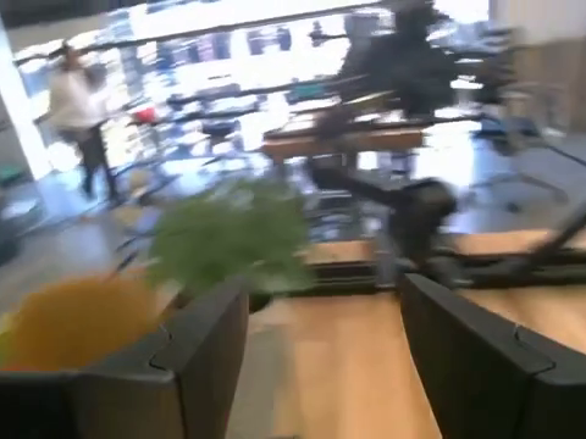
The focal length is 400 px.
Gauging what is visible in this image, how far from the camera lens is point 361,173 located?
66.5cm

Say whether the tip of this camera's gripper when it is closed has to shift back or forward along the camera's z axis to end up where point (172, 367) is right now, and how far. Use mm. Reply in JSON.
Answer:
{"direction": "back", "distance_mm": 52}

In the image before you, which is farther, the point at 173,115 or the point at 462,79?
the point at 173,115

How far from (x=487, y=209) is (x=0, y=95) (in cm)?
419.3

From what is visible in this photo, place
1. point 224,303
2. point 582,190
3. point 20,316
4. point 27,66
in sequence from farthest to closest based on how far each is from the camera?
point 27,66 → point 582,190 → point 20,316 → point 224,303

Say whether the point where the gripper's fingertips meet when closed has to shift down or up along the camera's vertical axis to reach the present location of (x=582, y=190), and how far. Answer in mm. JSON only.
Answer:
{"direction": "up", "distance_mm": 222}

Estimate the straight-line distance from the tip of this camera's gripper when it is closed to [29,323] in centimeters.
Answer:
16.6

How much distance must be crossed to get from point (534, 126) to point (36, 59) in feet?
14.064

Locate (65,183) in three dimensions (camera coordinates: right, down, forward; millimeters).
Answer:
(-2273, -359, 3938)

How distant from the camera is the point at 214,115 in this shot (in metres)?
3.842

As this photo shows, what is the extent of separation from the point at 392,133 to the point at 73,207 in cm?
327.2

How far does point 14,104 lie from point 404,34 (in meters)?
4.269

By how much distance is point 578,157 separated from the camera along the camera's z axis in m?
3.399

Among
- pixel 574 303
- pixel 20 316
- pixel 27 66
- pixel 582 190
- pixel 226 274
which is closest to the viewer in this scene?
pixel 20 316

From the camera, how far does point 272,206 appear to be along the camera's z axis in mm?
405

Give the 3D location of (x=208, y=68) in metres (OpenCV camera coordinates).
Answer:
(-0.809, -1.438, 3.781)

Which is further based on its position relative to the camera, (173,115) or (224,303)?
(173,115)

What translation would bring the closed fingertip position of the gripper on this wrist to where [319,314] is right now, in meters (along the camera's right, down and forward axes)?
(0.027, 0.115, 0.455)

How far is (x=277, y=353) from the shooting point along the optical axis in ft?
1.630

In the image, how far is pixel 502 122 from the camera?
9.236ft

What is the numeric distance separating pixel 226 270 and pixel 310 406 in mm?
177

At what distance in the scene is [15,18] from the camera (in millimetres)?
3545

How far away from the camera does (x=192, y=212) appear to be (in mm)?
388

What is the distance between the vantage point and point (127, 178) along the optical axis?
3285mm

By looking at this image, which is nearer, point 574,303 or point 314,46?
point 574,303

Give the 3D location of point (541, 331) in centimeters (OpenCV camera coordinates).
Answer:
(30.0, 13.5, 47.0)

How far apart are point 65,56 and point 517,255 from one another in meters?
4.161
